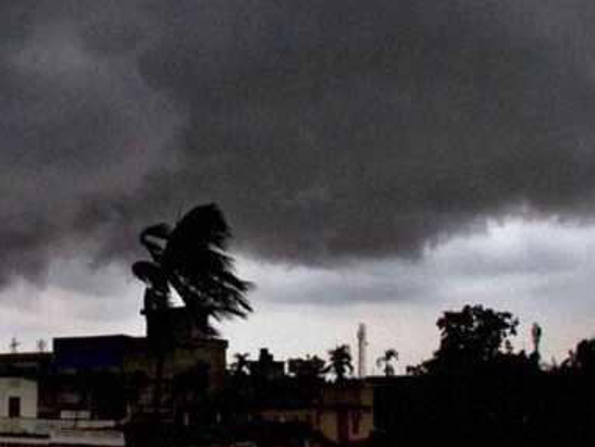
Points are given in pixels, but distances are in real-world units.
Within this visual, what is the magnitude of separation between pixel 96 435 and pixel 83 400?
21059mm

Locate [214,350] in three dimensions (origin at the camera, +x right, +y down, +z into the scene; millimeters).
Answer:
(-5881, 9062, 57667)

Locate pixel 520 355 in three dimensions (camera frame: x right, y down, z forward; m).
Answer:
(8.64, 5.15, 32.79)

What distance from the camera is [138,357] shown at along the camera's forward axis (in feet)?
187

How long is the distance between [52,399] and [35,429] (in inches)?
585

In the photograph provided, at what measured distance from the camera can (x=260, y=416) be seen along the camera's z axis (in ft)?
153

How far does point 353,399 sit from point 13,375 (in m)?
21.4

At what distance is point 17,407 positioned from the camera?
41.5 metres

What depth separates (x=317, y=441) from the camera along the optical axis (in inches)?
1674

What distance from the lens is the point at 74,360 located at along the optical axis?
2453 inches

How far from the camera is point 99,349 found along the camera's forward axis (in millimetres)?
61897

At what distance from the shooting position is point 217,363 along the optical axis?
57.9 meters

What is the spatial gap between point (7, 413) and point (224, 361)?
813 inches

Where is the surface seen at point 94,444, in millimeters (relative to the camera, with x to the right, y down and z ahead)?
(-7236, 7909, 28656)

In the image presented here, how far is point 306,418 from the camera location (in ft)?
164

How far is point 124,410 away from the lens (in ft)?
158
